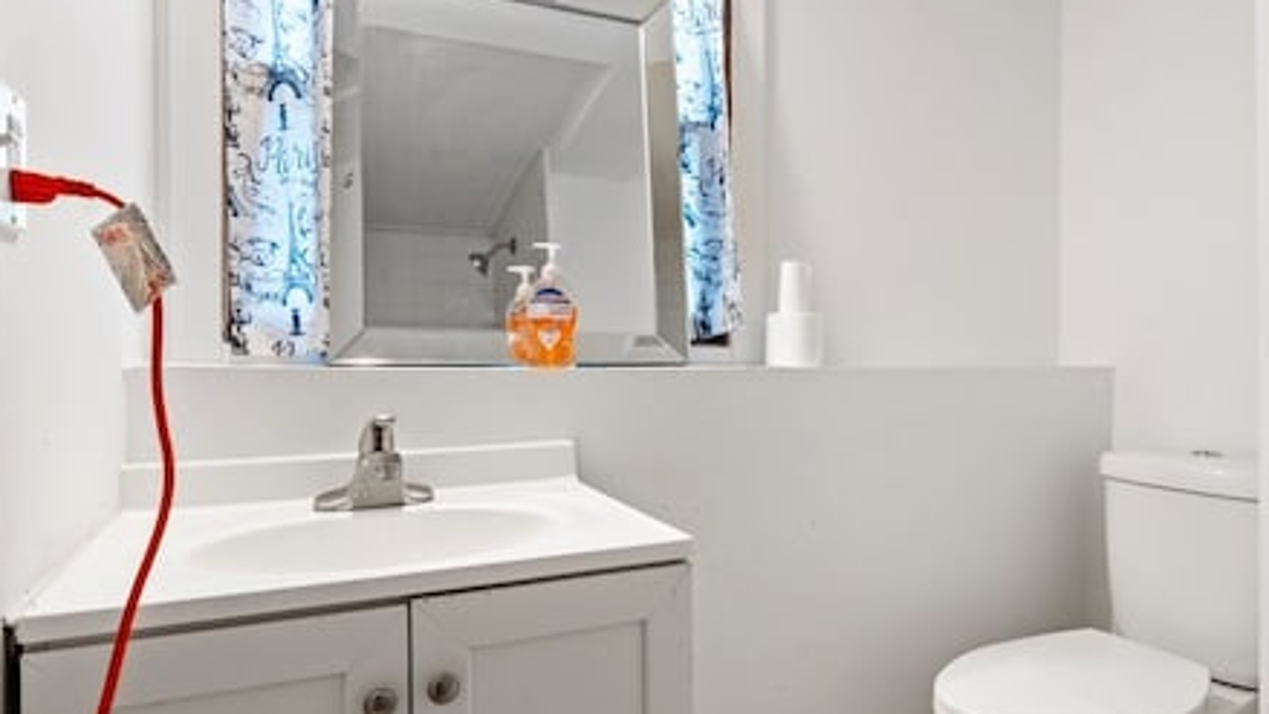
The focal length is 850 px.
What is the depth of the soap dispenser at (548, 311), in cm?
146.9
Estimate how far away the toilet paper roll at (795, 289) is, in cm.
172.7
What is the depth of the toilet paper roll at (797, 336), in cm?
171.0
